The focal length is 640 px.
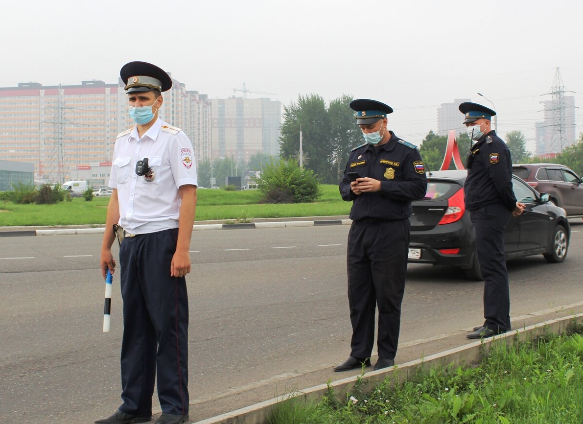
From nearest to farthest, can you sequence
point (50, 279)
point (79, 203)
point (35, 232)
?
point (50, 279) < point (35, 232) < point (79, 203)

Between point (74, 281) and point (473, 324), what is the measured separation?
539 cm

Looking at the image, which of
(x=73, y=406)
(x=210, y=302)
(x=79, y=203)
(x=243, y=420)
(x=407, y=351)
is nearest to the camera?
(x=243, y=420)

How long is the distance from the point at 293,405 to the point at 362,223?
4.76 feet

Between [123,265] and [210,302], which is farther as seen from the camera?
[210,302]

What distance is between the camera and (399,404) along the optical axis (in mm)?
3724

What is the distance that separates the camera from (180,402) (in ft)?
11.2

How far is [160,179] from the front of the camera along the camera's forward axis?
3383 millimetres

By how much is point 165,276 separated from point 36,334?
10.5 feet

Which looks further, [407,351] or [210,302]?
[210,302]

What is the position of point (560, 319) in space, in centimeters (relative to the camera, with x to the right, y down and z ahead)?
(227, 91, 537)

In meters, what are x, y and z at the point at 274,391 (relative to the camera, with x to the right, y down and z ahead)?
(-0.10, 1.12, 3.98)

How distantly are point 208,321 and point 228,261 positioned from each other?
170 inches

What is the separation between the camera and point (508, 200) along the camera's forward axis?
17.6 ft

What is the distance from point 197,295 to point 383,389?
4.21 metres

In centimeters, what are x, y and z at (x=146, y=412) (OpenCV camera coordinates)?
(-81, 112, 355)

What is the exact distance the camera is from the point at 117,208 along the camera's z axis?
3605 millimetres

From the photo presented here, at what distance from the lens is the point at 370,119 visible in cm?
438

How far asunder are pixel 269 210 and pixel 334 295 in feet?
50.3

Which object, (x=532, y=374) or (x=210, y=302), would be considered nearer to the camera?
(x=532, y=374)

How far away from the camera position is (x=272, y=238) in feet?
47.1

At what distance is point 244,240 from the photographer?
13.9m

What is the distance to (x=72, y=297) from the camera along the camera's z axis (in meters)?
7.62
